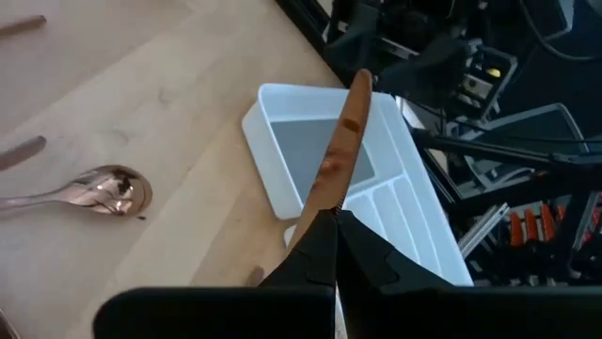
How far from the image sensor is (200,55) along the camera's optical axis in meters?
0.296

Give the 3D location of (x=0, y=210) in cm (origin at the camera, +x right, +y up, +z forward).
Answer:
(-15.9, -2.0, 15.9)

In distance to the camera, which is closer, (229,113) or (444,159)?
(229,113)

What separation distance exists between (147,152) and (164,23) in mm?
132

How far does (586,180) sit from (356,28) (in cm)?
49.5

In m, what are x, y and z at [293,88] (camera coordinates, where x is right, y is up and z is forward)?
(-0.010, 0.085, 0.308)

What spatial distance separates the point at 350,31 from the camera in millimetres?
274

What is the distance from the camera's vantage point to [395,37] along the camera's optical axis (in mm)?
290

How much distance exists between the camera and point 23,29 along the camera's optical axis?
0.636 ft

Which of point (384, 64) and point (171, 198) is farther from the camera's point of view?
point (384, 64)

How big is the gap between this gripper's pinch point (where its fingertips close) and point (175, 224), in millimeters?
155

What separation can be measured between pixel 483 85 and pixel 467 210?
0.426m

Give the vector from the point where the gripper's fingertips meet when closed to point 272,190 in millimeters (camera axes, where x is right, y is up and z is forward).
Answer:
(-39, 2, 171)

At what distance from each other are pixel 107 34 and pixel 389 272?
0.272m

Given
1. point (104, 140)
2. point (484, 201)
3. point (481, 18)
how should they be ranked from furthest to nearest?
point (484, 201), point (481, 18), point (104, 140)

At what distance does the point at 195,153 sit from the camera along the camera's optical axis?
254 mm

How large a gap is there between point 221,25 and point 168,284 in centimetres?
26.8

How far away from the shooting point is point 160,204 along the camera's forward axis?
0.220 meters

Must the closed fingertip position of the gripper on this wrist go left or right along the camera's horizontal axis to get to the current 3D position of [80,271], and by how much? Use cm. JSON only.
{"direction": "left", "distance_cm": 13.9}

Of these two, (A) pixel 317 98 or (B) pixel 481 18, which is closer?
(B) pixel 481 18

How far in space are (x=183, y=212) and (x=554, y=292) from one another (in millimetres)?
230

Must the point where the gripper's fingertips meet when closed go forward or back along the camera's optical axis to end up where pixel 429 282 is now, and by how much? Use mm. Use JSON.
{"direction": "back", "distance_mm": 52}

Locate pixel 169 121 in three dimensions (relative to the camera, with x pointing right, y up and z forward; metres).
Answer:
(-0.109, 0.042, 0.248)

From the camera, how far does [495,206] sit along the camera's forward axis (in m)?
0.581

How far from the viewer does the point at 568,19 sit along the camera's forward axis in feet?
0.870

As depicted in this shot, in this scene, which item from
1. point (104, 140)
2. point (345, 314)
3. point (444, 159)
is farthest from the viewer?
point (444, 159)

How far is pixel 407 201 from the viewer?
433mm
